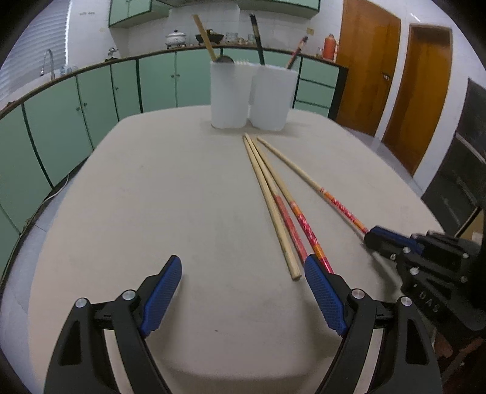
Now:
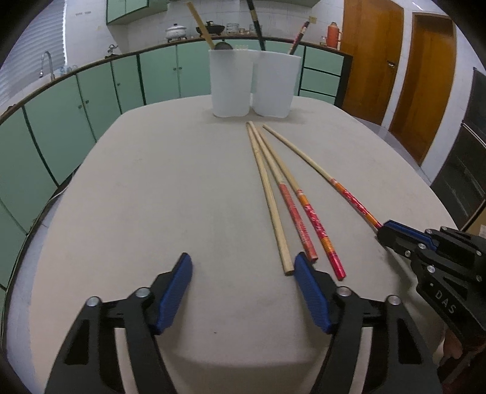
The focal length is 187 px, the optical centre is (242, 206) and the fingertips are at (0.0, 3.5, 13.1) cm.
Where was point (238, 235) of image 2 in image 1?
[237, 241]
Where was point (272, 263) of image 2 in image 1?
[274, 269]
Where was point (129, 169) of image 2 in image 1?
[131, 175]
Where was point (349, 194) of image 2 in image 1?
[337, 202]
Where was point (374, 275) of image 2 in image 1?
[361, 280]
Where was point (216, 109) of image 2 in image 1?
[215, 120]
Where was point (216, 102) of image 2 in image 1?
[215, 113]
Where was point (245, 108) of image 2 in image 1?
[243, 119]
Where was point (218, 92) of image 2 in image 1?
[217, 103]
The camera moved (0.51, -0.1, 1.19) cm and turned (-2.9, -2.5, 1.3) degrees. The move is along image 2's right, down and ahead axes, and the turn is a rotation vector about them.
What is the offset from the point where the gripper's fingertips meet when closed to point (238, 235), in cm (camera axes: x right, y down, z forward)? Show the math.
Match in image 1: (237, 241)
Lens distortion: small
With the camera's turn undone = (237, 241) rotated by (2.9, 2.5, -1.3) degrees = (246, 231)
Shift in x = 246 − 238 = 8 px, too small to triangulate
Depth by eye ≈ 14.0 cm
Right of the camera = (x − centre x) × depth ÷ focal length = (238 − 242) × 14.0 ÷ 187 = -0.3 cm
Down from the camera = (y − centre y) × depth ÷ focal length = (235 − 206) × 14.0 ÷ 187 = 2.2 cm
From the fingertips = (right, down, depth) − fingertips = (-0.3, 2.2, 14.0) − (0.0, 3.5, 13.1) = (-0.3, -1.3, 0.9) cm
Would the fingertips close on that exact spot? maybe
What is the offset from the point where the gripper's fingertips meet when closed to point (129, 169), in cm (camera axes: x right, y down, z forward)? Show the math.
Match in image 1: (131, 175)
Lens distortion: too large to triangulate
Depth by eye ≈ 19.3 cm
Right of the camera ≈ -13.8 cm
Down from the camera ≈ -4.4 cm
From the fingertips = (right, down, depth) − fingertips = (-13.8, -4.4, 19.3) − (0.0, 3.5, 13.1) = (-13.8, -7.9, 6.2) cm
Would the fingertips close on that exact spot? no
